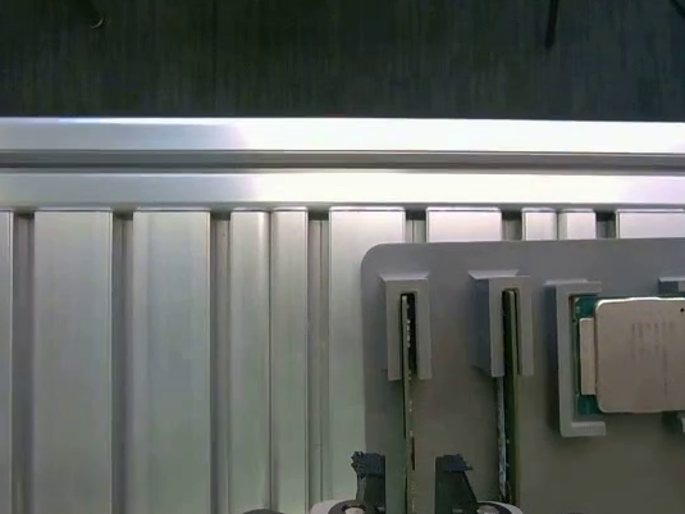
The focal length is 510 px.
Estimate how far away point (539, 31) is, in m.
1.07
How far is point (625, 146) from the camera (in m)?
0.21
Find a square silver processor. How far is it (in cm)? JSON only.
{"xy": [644, 335], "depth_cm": 18.8}
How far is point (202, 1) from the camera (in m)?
1.04
